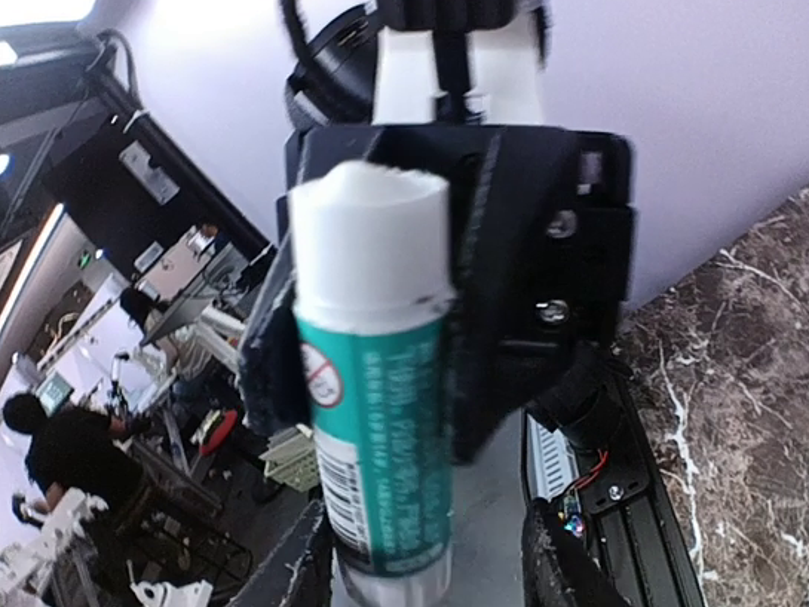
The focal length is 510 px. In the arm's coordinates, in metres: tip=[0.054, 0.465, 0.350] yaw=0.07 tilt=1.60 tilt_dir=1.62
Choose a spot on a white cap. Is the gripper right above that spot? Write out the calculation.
White cap: pixel (368, 224)
Going straight down, the gripper lands: below the picture
Gap right in the picture ~ 0.035 m
Gap up in the picture ~ -0.010 m (as if seen from straight overhead; perspective puts the point's pixel above the landing spot)
Picture right, in the arm's axes = (cos(yaw), sin(yaw)) = (cos(0.07), sin(0.07)) = (0.998, 0.070)
Picture up, in the arm's axes = (-sin(yaw), cos(yaw)) = (-0.070, 0.998)
Move = gap right * picture right + gap up * picture up = 0.035 * (0.998, 0.070) + (-0.010) * (-0.070, 0.998) = (0.036, -0.008) m
Target = tip + move = (0.054, 0.465) + (0.036, -0.008) = (0.090, 0.457) m
Distance to move = sqrt(0.036**2 + (-0.008)**2) = 0.037 m
Lined up (within 0.02 m)? 0.037 >= 0.02, so no
